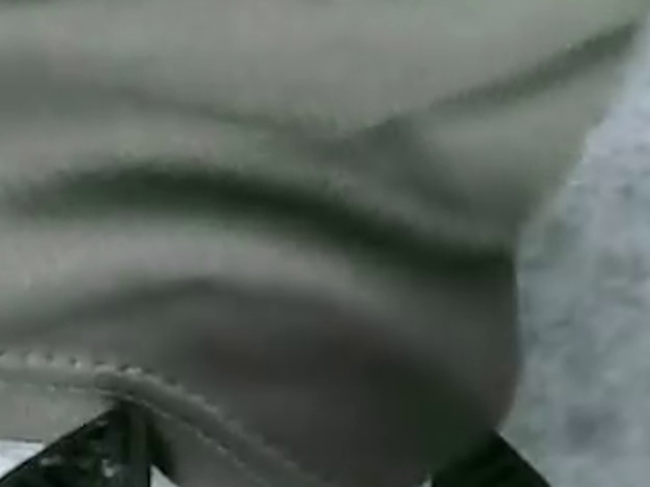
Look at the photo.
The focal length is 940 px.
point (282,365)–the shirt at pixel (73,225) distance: 2.8 centimeters
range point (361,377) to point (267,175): 2.6 centimeters
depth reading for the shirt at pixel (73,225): 10.2 centimeters
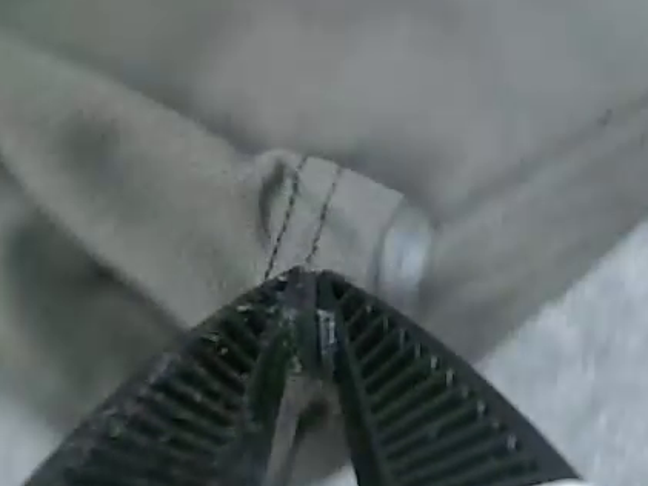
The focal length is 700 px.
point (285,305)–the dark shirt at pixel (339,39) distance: 6.2 centimeters
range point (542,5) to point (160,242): 9.9 centimeters
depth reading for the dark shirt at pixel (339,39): 14.9 centimeters
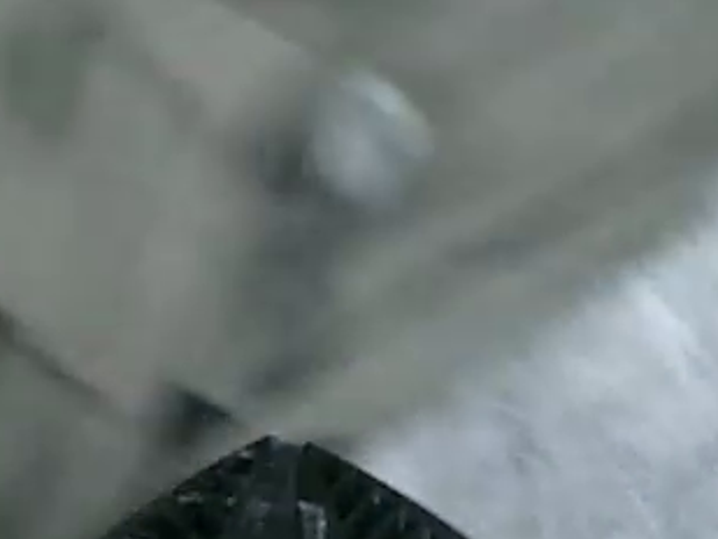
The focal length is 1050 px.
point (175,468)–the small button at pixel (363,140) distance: 5.6 centimeters
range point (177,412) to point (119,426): 0.9 centimeters
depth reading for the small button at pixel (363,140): 14.7 centimeters
